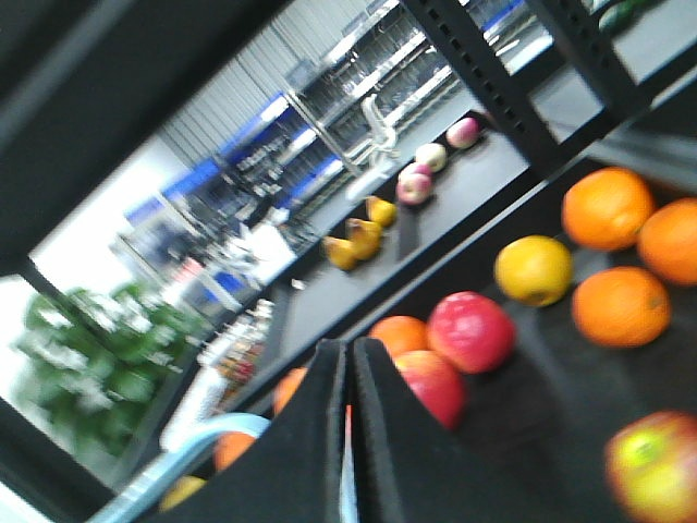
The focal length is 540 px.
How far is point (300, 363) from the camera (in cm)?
99.1
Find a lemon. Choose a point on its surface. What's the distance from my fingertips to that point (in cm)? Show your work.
Where the fingertips would meet: pixel (349, 381), depth ≈ 12.0 cm
Lemon: pixel (534, 267), depth ≈ 62.9 cm
Forward = object depth − fingertip depth = 62.9 − 12.0 = 50.9 cm
Right of the fingertips ≈ 21.6 cm
Down from the fingertips ≈ -0.7 cm
Distance = √(forward² + right² + down²) = √(50.9² + 21.6² + (-0.7)²) = 55.3 cm
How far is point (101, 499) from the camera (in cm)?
104.5
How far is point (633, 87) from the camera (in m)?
0.740
